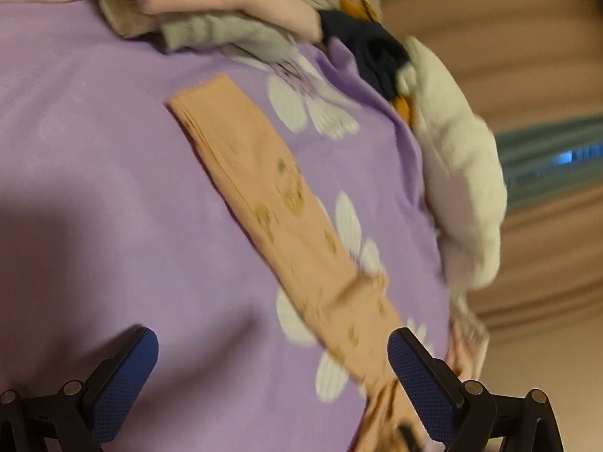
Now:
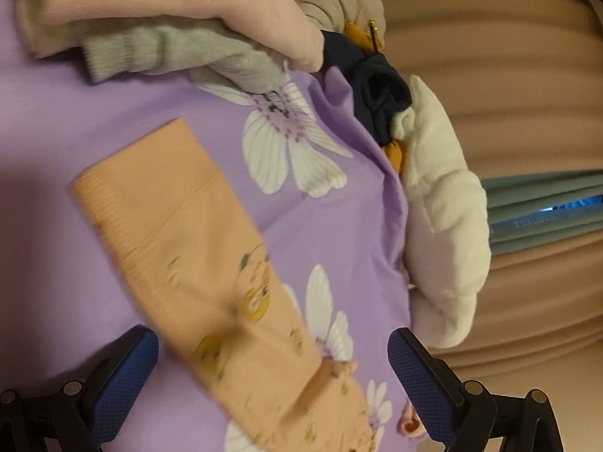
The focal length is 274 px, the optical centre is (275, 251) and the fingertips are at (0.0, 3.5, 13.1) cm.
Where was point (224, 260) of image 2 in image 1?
[266, 160]
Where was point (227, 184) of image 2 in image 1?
[263, 115]
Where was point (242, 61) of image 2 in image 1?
[259, 35]
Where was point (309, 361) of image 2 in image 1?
[345, 266]
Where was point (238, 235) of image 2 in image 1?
[273, 145]
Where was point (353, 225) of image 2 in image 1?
[371, 166]
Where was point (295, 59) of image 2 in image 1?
[298, 33]
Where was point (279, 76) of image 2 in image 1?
[289, 48]
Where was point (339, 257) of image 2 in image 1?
[362, 190]
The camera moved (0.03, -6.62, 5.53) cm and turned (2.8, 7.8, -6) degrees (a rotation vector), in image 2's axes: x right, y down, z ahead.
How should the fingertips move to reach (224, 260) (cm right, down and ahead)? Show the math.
In image 1: (266, 160)
Lens distortion: small
Corrected for the turn = (266, 160) rotated by (-2.8, -7.8, 6) degrees = (238, 171)
Disparity in y = 171 - 260 = -89 px
Pixels from centre = 171 - 251 = -80 px
Depth = (focal length * move down - pixels from centre * move ahead) / disparity = (274 * (-6.62) - (-80) * 5.53) / (-89) = (-1813.88 - (-442.4)) / (-89) = -1371.48 / (-89) = 15.4 cm
Right of the camera = (x - centre x) * depth / focal length = (224 - 275) * 15.4 / 274 = -2.9 cm
Down from the camera = (y - centre y) * depth / focal length = (260 - 251) * 15.4 / 274 = 0.5 cm
From the fingertips = (right, down, depth) - fingertips = (-2.9, 0.5, 15.4) - (0.0, 3.5, 13.1) = (-2.9, -3.0, 2.3) cm
Between the fingers? no
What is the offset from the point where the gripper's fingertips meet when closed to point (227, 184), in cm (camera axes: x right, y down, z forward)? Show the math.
In image 1: (263, 115)
Lens distortion: too large to triangulate
Estimated depth ≈ 15.8 cm
Right of the camera ≈ -2.9 cm
Down from the camera ≈ -4.0 cm
From the fingertips = (right, down, depth) - fingertips = (-2.9, -4.0, 15.8) - (0.0, 3.5, 13.1) = (-2.9, -7.5, 2.7) cm
Between the fingers? no
